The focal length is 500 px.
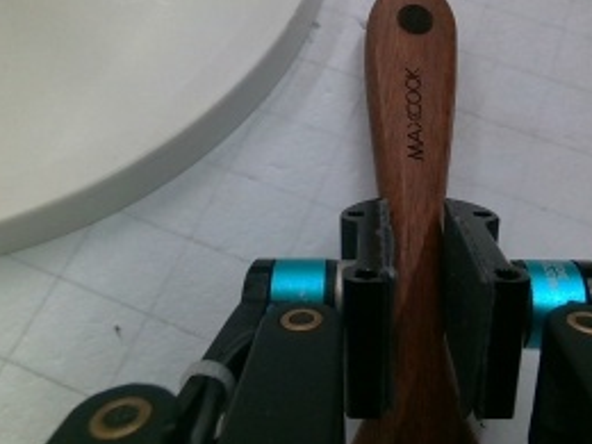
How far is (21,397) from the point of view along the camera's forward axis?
0.374ft

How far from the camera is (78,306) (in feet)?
0.395

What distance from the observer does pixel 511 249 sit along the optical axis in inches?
4.48

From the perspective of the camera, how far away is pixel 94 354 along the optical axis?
0.116 metres

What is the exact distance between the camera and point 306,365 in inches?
2.38

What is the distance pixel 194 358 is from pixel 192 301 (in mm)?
13

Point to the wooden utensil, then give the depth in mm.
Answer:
[408,151], 97 mm

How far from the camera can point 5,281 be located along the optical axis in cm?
12.5

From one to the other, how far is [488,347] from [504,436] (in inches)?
1.23

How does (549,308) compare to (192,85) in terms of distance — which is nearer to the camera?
(549,308)

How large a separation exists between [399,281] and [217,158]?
2.47 inches

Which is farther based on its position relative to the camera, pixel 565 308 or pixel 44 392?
pixel 44 392

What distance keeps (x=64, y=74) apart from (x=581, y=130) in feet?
0.444

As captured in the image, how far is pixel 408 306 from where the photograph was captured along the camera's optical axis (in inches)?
3.50

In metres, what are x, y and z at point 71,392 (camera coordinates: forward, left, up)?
(0.113, 0.047, -0.037)

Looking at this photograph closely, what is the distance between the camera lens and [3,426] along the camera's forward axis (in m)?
0.112

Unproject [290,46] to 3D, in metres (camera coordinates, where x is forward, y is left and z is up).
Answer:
(0.137, 0.001, 0.048)

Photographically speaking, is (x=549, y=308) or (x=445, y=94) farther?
(x=445, y=94)
